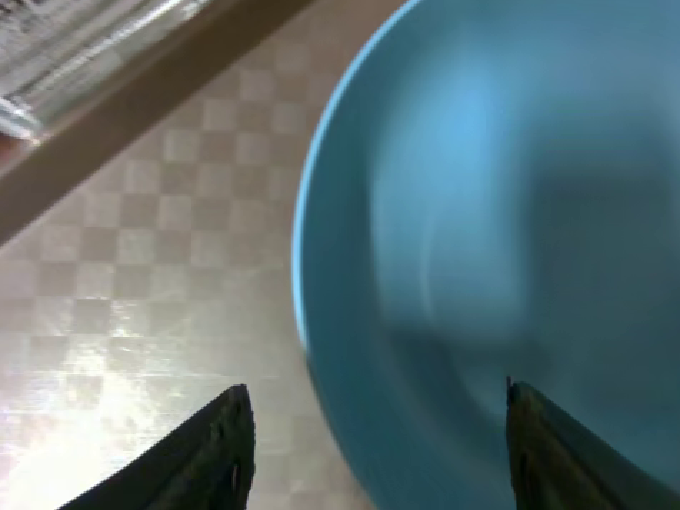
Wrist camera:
The estimated distance from point 299,66 to the printed sheet at 32,56 is 3.4 inches.
The z-distance from the camera to the printed sheet at 32,56 is 5.2 inches.
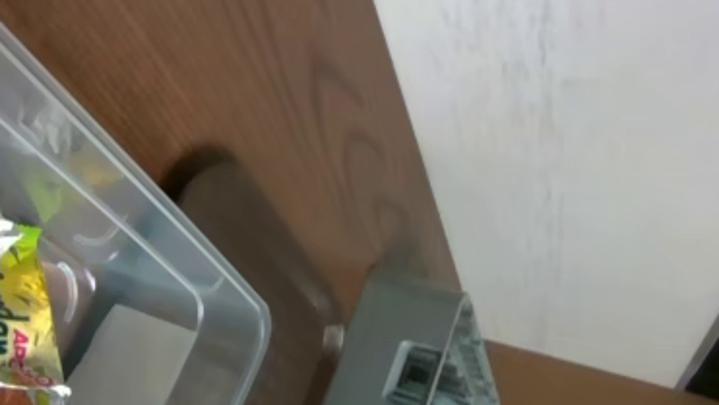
The estimated distance from the wrapper at 6,386 to point 433,200 is 25.9 inches.
The z-distance from the camera to the wrapper at 6,386 is 7.7 inches.
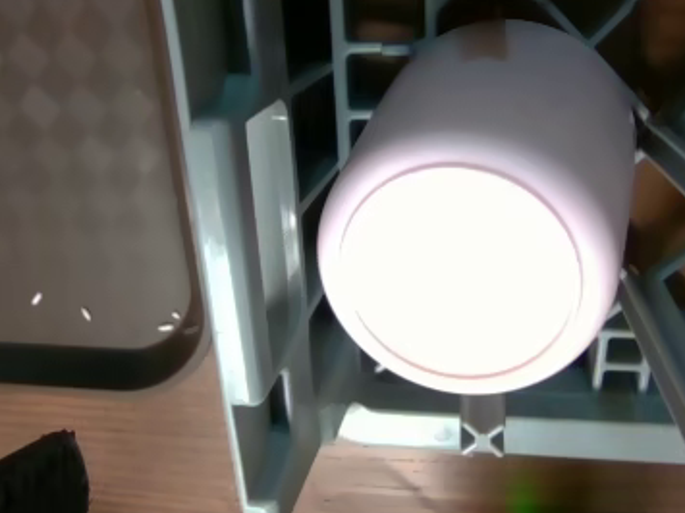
The estimated distance from point 413,80 to the white cup at 469,199 is 1.8 inches.
The z-distance from the camera to point 263,382 is 5.6 inches.
